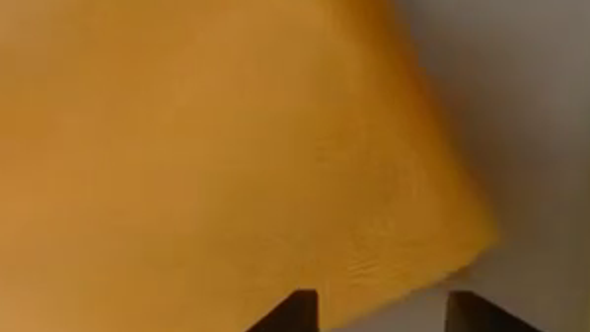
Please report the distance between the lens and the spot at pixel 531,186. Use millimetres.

124 mm.

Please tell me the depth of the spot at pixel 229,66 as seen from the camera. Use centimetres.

13.8 cm.

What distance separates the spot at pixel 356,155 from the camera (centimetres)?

13.2 cm.

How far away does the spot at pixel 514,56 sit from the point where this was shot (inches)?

4.8 in.

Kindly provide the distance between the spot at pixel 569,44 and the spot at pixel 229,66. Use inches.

2.7 in.

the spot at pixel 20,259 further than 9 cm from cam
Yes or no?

Yes.

